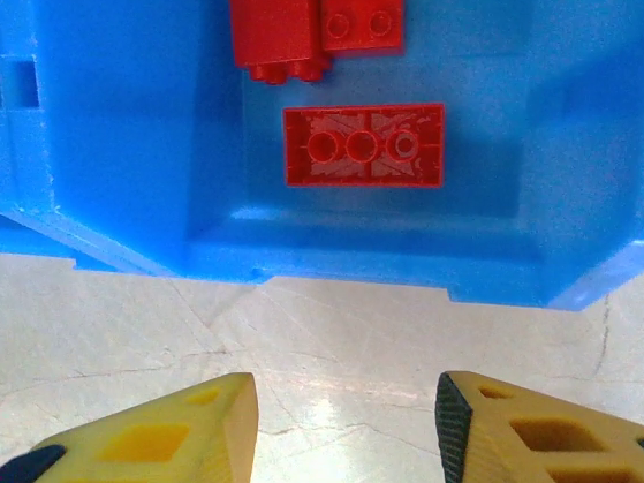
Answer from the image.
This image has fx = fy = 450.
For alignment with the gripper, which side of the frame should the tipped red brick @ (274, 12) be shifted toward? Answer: Right
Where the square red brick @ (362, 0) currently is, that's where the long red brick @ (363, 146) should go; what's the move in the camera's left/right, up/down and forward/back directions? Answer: Left 0.1 cm, up 5.5 cm, back 0.9 cm
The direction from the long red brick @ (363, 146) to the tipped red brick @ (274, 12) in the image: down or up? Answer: Up
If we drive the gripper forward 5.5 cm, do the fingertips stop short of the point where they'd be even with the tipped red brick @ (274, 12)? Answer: Yes
